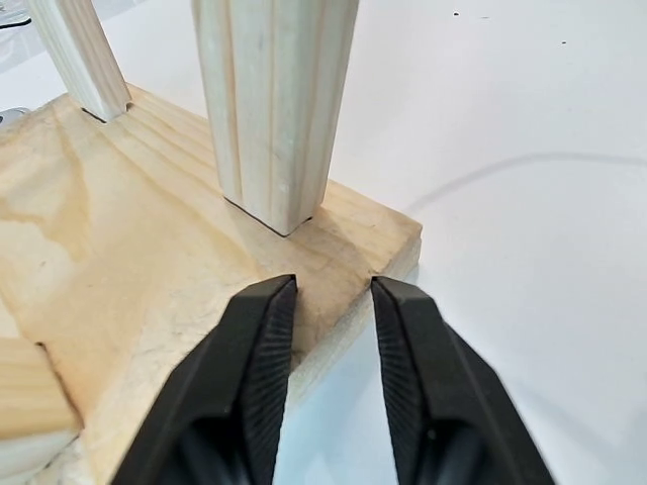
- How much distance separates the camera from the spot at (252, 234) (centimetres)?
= 11.9
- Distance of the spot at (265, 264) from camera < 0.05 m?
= no
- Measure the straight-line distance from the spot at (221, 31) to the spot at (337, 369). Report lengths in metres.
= 0.118
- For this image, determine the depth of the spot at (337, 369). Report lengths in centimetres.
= 12.6
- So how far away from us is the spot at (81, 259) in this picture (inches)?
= 4.8
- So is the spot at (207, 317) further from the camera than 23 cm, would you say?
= no
